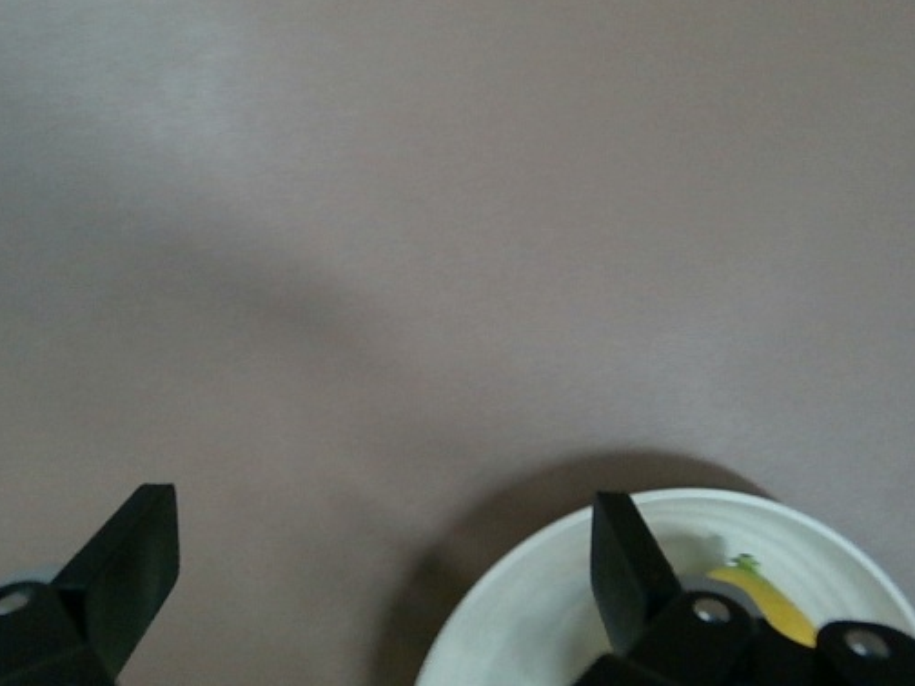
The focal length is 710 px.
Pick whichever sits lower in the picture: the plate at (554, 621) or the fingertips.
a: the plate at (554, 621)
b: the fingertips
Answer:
a
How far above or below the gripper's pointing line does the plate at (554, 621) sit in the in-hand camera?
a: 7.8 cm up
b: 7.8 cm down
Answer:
b
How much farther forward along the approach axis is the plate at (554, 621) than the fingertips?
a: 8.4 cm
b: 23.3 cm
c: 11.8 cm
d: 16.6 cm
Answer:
a
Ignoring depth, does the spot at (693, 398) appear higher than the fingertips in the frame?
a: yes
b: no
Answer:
a
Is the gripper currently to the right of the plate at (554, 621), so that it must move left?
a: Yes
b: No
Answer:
b
